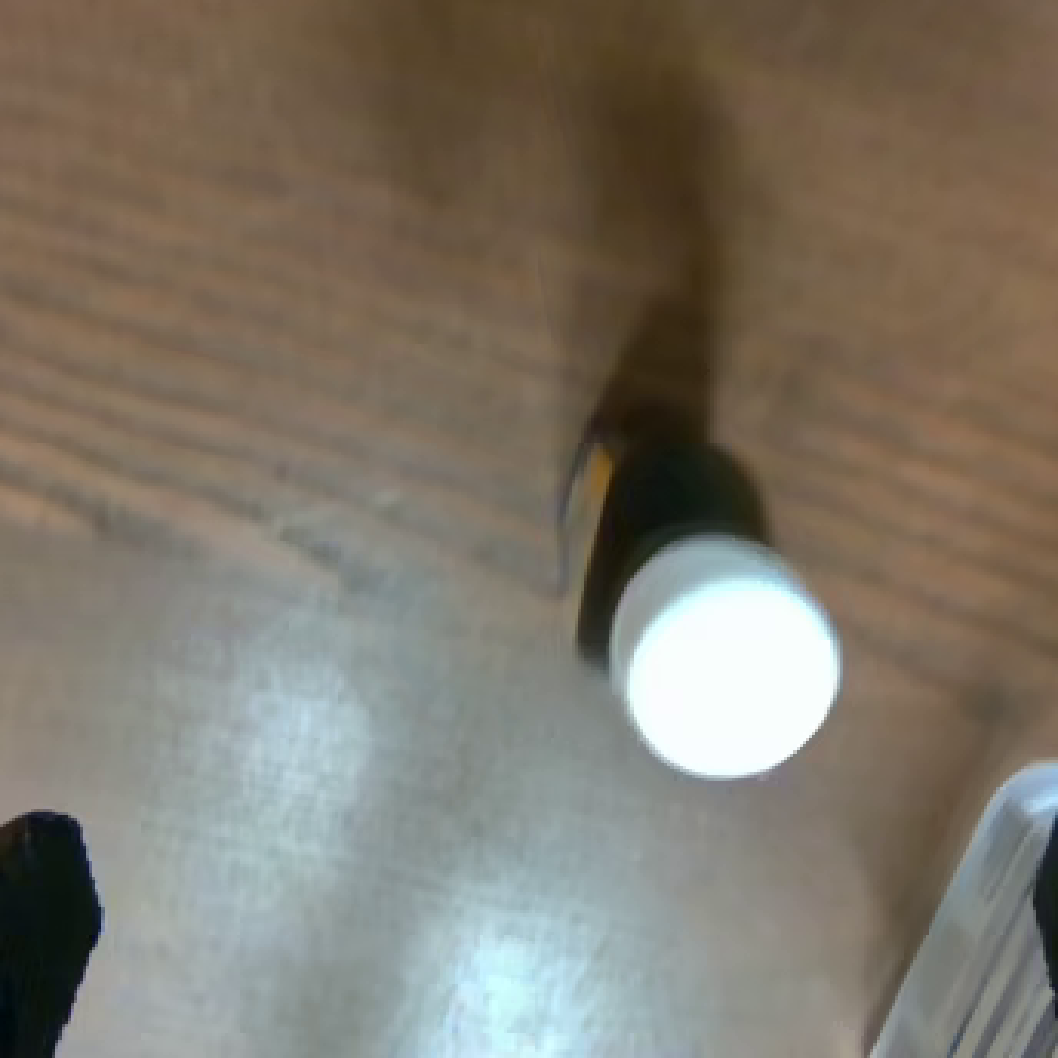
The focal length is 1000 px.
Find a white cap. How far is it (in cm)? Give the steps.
Position in the image: (724, 632)
Edge pixels: (647, 559), (792, 754)
Size in the image = √((792 − 647)² + (754 − 559)²) = 243 px
Physical size ≈ 3.4 cm
Depth = focal length × physical size / size in the image = 1000 × 3.4 / 243 = 14.0 cm
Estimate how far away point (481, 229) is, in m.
0.232
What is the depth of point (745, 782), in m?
0.263
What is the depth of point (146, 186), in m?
0.227
